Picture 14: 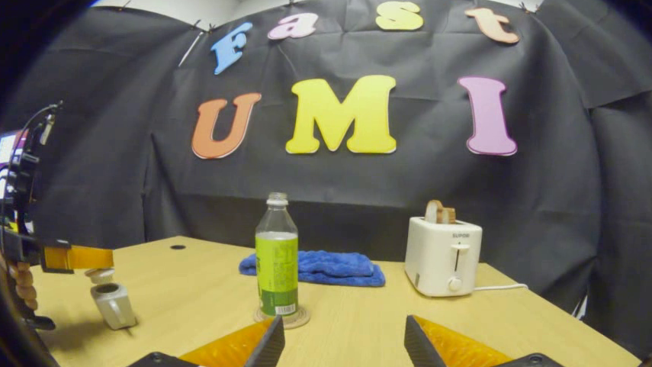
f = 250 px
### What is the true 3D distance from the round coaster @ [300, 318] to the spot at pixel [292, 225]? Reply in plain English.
As the crow flies, the round coaster @ [300, 318] to the spot at pixel [292, 225] is 0.16 m.

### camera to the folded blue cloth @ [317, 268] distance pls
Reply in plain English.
Relative to the camera, the folded blue cloth @ [317, 268] sits at a depth of 0.51 m.

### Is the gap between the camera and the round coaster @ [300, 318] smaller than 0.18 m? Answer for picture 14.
no

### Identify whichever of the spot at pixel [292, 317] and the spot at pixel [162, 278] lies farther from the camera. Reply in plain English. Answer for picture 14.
Between the spot at pixel [292, 317] and the spot at pixel [162, 278], the greater distance from the camera belongs to the spot at pixel [162, 278].

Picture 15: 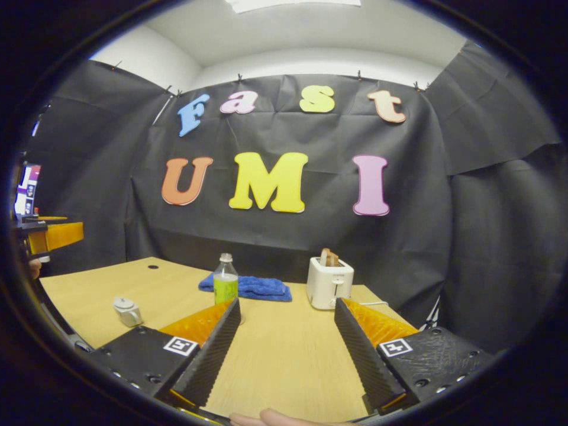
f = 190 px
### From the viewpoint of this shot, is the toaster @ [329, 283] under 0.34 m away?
no

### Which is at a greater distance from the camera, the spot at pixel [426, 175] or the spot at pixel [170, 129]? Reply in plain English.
For the spot at pixel [426, 175] versus the spot at pixel [170, 129], the deeper object is the spot at pixel [170, 129].

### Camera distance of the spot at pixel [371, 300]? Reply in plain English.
From where the picture was taken, the spot at pixel [371, 300] is about 0.56 m away.

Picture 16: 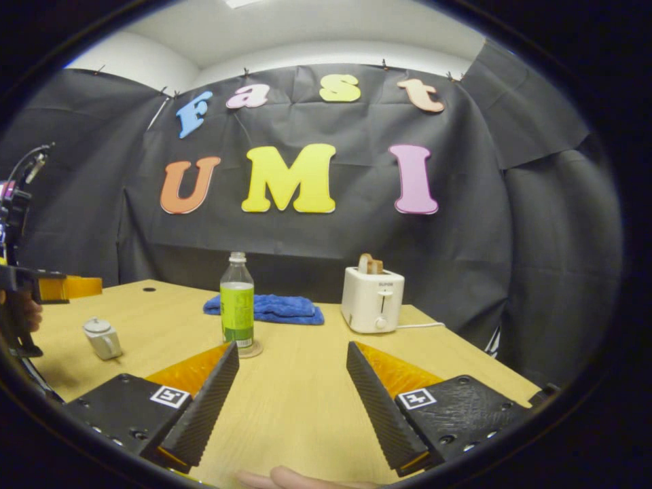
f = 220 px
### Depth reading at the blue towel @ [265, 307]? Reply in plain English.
The blue towel @ [265, 307] sits 0.56 m from the camera.

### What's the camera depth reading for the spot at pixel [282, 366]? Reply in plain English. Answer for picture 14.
The camera is separated from the spot at pixel [282, 366] by 0.19 m.

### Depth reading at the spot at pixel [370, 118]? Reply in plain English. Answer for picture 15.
Relative to the camera, the spot at pixel [370, 118] sits at a depth of 0.82 m.

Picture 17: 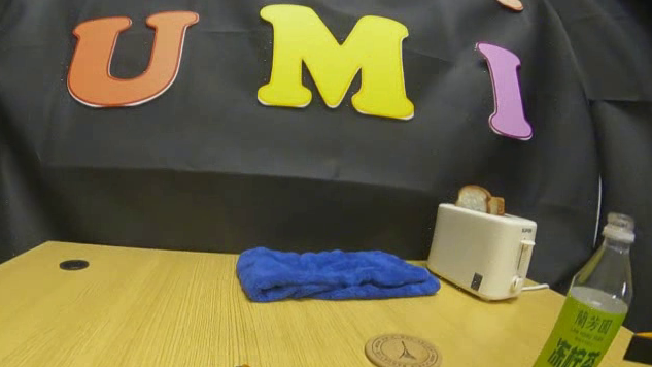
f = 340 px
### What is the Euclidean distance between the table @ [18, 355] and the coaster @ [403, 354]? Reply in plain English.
The actual distance between the table @ [18, 355] and the coaster @ [403, 354] is close to 0.37 m.

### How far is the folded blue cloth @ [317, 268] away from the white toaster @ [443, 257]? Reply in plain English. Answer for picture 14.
As the crow flies, the folded blue cloth @ [317, 268] to the white toaster @ [443, 257] is 0.28 m.

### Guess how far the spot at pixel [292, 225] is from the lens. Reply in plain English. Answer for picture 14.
From where the picture was taken, the spot at pixel [292, 225] is about 0.32 m away.

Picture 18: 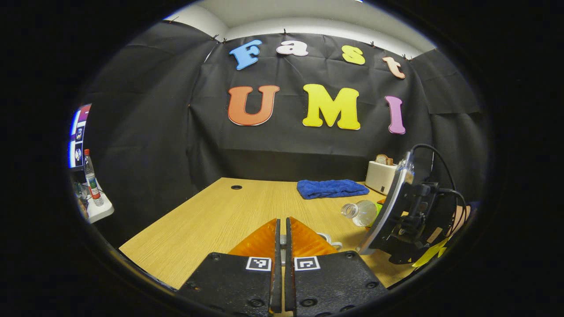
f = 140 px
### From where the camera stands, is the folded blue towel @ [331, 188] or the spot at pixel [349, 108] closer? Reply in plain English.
Weighing the folded blue towel @ [331, 188] against the spot at pixel [349, 108] for camera distance, the nearer is the folded blue towel @ [331, 188].

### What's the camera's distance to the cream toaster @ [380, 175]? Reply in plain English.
As far as I can tell, the cream toaster @ [380, 175] is 0.54 m from the camera.

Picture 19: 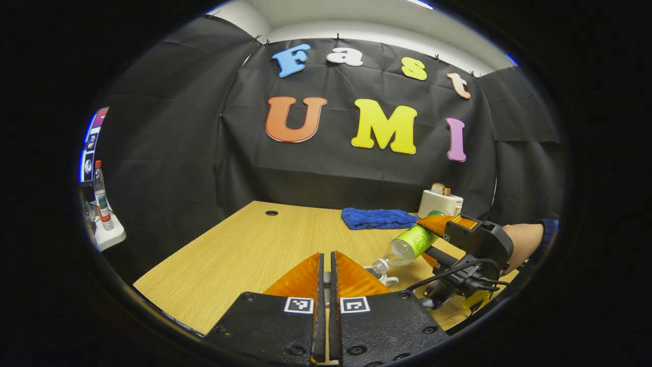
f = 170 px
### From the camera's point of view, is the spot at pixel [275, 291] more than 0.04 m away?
yes

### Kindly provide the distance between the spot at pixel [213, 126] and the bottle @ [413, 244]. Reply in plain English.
From the spot at pixel [213, 126] to the bottle @ [413, 244] it is 0.94 m.

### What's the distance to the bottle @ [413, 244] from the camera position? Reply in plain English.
The bottle @ [413, 244] sits 0.20 m from the camera.

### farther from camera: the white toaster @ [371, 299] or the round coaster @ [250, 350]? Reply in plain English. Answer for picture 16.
As for the white toaster @ [371, 299] and the round coaster @ [250, 350], the farther away is the white toaster.

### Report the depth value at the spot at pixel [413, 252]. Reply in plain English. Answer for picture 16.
As far as I can tell, the spot at pixel [413, 252] is 0.70 m from the camera.

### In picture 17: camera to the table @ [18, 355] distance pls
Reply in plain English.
From where the picture was taken, the table @ [18, 355] is about 0.15 m away.

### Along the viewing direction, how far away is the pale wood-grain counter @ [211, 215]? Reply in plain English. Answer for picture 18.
Along the camera's viewing axis, the pale wood-grain counter @ [211, 215] is 0.34 m out.

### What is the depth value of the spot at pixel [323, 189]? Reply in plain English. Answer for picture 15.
The spot at pixel [323, 189] has a depth from the camera of 0.79 m.

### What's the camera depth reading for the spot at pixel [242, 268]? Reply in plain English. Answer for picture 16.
Looking through the camera, the spot at pixel [242, 268] is about 0.35 m away.

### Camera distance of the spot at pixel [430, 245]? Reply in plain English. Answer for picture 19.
Seen from the camera, the spot at pixel [430, 245] lies at a depth of 0.21 m.

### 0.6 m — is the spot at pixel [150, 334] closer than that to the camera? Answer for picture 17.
yes

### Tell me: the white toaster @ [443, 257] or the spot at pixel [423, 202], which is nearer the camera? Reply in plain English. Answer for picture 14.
The nearer to the camera, of the white toaster @ [443, 257] and the spot at pixel [423, 202], is the white toaster @ [443, 257].

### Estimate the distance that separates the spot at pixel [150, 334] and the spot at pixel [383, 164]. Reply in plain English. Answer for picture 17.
From the spot at pixel [150, 334] to the spot at pixel [383, 164] it is 0.54 m.

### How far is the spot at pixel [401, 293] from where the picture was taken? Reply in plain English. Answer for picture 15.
The distance from the camera to the spot at pixel [401, 293] is 0.64 m.

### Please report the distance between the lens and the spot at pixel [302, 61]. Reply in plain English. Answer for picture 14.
The spot at pixel [302, 61] lies at roughly 0.86 m from the camera.

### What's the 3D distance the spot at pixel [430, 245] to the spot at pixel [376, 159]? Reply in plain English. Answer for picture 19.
The Euclidean distance from the spot at pixel [430, 245] to the spot at pixel [376, 159] measures 0.57 m.

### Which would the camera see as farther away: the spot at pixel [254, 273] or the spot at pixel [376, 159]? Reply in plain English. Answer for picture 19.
Of the spot at pixel [254, 273] and the spot at pixel [376, 159], the more distant from the viewpoint is the spot at pixel [376, 159].

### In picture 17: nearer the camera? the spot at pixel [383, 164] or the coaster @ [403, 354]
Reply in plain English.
Of the spot at pixel [383, 164] and the coaster @ [403, 354], the lower depth value goes to the coaster @ [403, 354].

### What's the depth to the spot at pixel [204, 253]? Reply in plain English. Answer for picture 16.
From where the picture was taken, the spot at pixel [204, 253] is about 0.75 m away.

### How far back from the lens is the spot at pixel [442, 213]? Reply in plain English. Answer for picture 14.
Along the camera's viewing axis, the spot at pixel [442, 213] is 0.47 m out.

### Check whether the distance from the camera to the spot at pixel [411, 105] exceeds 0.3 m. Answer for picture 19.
yes

